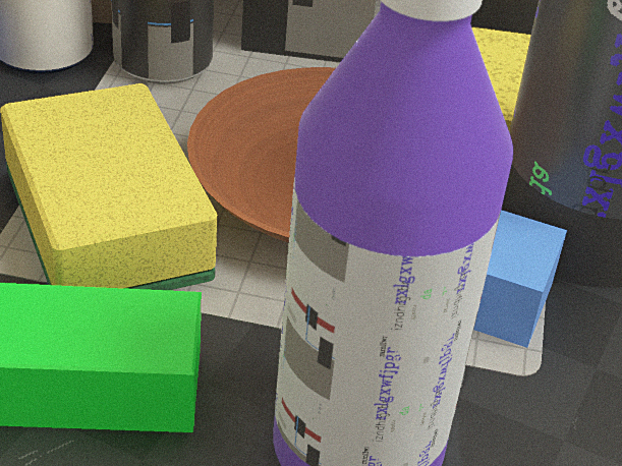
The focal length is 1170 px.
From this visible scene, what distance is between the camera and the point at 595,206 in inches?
19.59

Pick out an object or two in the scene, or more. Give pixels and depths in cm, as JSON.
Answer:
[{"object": "bottle", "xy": [391, 233], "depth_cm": 34.1}, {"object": "block", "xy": [518, 278], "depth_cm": 47.7}, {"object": "sponge", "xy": [108, 191], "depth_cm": 49.2}]

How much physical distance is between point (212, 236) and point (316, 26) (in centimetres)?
19.3

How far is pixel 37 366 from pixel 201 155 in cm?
15.5

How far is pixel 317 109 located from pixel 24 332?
0.154m

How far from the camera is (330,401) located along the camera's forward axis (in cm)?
39.3

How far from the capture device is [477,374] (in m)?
0.480

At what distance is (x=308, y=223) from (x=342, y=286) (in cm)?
2.2

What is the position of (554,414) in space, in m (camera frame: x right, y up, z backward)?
(0.097, -0.072, -0.466)

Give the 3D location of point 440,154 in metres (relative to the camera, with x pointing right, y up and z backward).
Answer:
(0.037, 0.022, -0.331)

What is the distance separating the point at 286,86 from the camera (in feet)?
1.949

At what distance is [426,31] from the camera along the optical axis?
0.320 meters

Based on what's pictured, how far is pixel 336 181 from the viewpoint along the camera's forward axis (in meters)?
0.339

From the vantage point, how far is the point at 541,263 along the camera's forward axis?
48.6cm

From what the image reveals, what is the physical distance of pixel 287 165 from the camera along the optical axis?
0.571 metres
